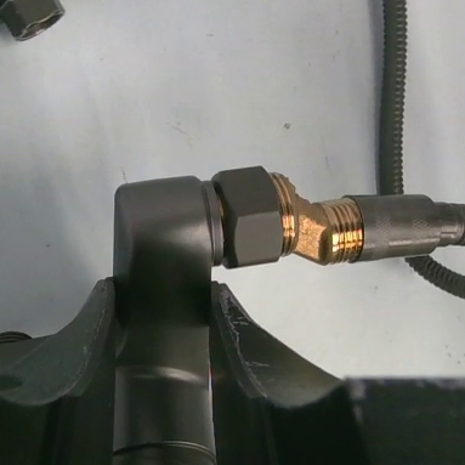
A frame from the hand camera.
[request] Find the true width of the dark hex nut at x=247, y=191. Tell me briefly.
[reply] Probably around 16 mm.
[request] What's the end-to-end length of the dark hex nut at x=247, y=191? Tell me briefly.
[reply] Estimated 28 mm.
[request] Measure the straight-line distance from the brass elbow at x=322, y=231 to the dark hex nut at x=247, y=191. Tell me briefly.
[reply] 26 mm or so.
